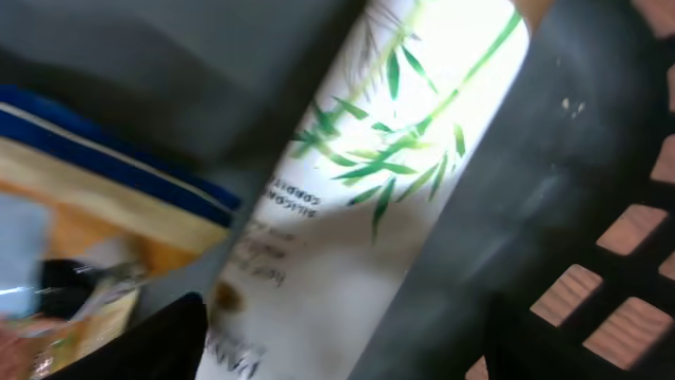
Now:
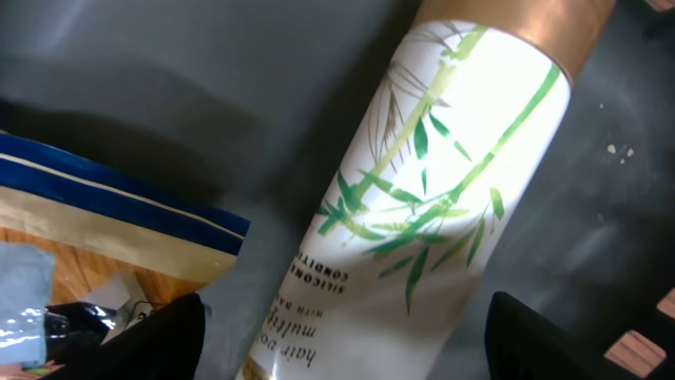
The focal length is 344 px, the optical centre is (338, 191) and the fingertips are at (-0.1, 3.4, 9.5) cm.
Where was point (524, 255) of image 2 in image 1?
[480, 202]
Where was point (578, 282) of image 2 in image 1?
[533, 226]
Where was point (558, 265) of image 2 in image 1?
[515, 211]
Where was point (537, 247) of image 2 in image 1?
[495, 196]
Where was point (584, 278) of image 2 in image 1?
[538, 222]
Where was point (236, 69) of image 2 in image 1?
[215, 20]
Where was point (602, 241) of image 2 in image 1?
[554, 188]
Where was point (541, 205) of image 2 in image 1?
[500, 156]
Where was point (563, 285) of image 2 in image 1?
[519, 229]
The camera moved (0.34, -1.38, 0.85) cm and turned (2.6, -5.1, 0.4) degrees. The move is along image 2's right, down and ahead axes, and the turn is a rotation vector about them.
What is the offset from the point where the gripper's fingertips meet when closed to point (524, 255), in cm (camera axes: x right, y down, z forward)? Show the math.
Match in image 1: (480, 202)
Lens distortion: small
With the camera's turn undone = (480, 202) rotated by (-2.6, 5.1, -0.4) degrees = (518, 217)
Shift in y = 217 − 255 = -38 px
Pixels from centre = 217 − 191 = 26 px
Depth = (focal length × move down − pixels from centre × move ahead) ÷ shift = (344 × (-1.38) − 26 × 0.85) ÷ (-38) = (-474.72 − 22.1) ÷ (-38) = -496.82 ÷ (-38) = 13.1 cm
Right of the camera = (x − centre x) × depth ÷ focal length = (524 − 338) × 13.1 ÷ 344 = 7.1 cm
Down from the camera = (y − centre y) × depth ÷ focal length = (255 − 191) × 13.1 ÷ 344 = 2.4 cm
From the fingertips = (right, down, depth) − fingertips = (7.1, 2.4, 13.1) − (-0.1, 3.4, 9.5) = (7.2, -1.0, 3.6) cm
Between the fingers? no
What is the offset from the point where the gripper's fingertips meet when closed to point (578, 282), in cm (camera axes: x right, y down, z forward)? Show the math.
Match in image 1: (533, 226)
Lens distortion: small
With the camera's turn undone = (533, 226) rotated by (-2.6, 5.1, -0.4) degrees = (577, 243)
Shift in y = 243 − 282 = -39 px
Pixels from centre = 243 − 191 = 52 px
Depth = (focal length × move down − pixels from centre × move ahead) ÷ shift = (344 × (-1.38) − 52 × 0.85) ÷ (-39) = (-474.72 − 44.2) ÷ (-39) = -518.92 ÷ (-39) = 13.3 cm
Right of the camera = (x − centre x) × depth ÷ focal length = (578 − 338) × 13.3 ÷ 344 = 9.3 cm
Down from the camera = (y − centre y) × depth ÷ focal length = (282 − 191) × 13.3 ÷ 344 = 3.5 cm
From the fingertips = (right, down, depth) − fingertips = (9.3, 3.5, 13.3) − (-0.1, 3.4, 9.5) = (9.4, 0.1, 3.8) cm
Between the fingers? no
